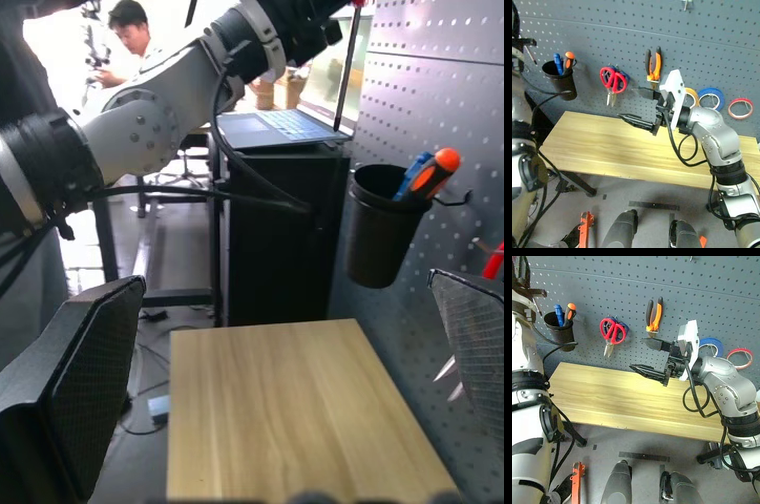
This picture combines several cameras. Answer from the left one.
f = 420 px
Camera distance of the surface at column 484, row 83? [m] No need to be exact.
Maybe 0.36 metres.
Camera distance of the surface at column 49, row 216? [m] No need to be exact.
Maybe 0.25 metres.
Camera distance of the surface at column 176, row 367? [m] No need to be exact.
Maybe 0.54 metres.
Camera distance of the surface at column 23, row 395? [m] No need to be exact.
Maybe 0.06 metres.
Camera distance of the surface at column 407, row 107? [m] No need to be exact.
Maybe 0.49 metres.
